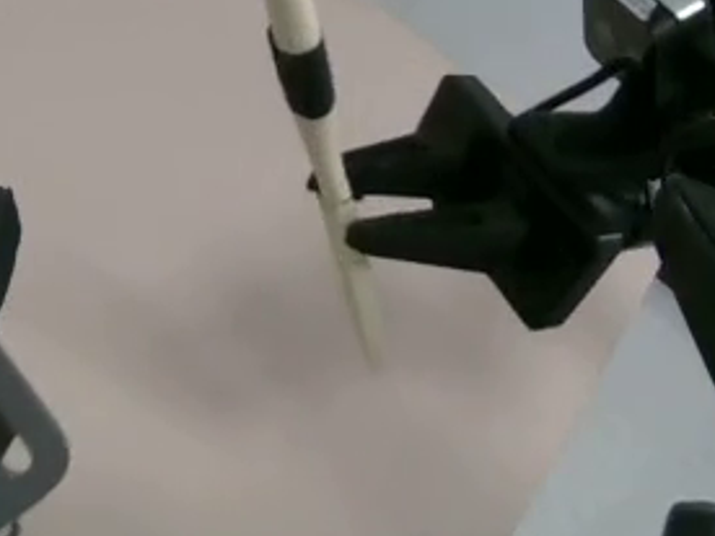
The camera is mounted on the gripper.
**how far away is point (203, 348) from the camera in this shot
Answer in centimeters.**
57.1cm

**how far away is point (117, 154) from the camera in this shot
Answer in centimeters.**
66.5cm

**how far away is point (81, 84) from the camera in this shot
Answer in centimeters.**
70.1cm

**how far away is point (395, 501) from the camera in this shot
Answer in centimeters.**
55.2cm

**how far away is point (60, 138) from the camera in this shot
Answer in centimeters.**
64.6cm

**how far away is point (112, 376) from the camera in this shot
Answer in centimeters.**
51.5cm

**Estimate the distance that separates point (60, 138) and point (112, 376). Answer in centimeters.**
22.9cm

